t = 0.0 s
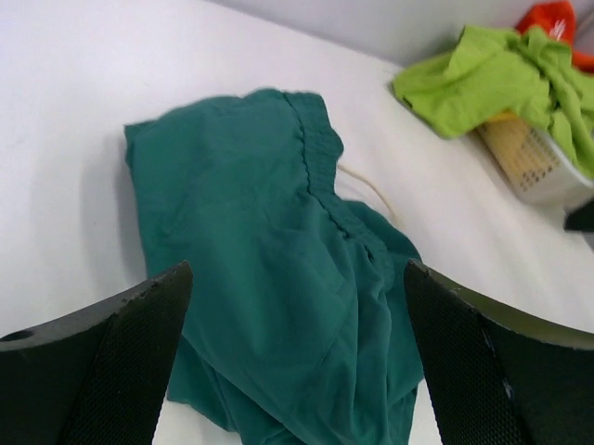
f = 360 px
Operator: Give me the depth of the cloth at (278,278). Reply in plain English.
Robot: Estimated at 21.4 centimeters.
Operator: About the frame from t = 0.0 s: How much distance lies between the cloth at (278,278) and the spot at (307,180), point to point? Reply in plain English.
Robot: Somewhere around 12.4 centimeters.
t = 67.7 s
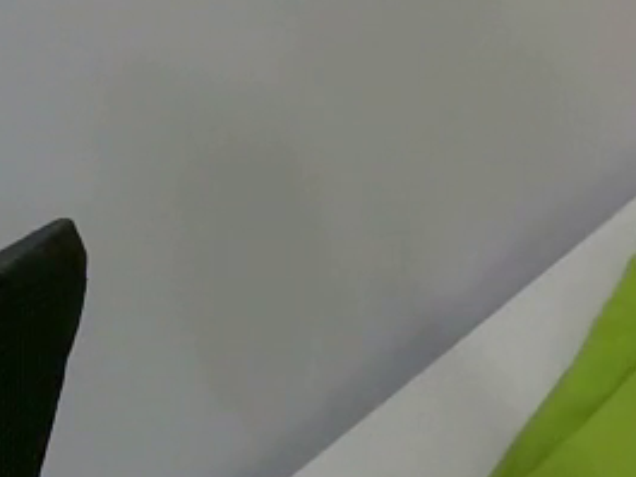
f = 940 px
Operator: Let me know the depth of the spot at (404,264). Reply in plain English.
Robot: Roughly 34.7 centimeters.
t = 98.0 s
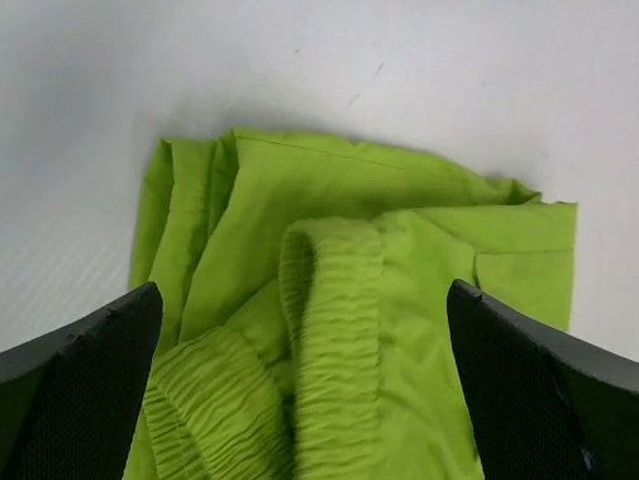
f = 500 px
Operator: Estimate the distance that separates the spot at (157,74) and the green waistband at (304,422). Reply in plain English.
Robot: roughly 18.4 centimeters
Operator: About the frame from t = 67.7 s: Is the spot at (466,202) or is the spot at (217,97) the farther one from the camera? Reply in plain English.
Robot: The spot at (466,202), by depth.
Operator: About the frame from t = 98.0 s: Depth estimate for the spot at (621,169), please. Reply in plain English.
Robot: 43.2 centimeters.
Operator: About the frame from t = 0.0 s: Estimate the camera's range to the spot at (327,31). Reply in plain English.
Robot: Approximately 65.2 centimeters.
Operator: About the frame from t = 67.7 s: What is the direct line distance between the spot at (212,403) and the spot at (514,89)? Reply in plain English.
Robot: That's roughly 15.8 centimeters.
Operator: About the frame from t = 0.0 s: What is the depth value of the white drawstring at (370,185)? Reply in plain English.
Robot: The white drawstring at (370,185) sits about 48.0 centimeters away.
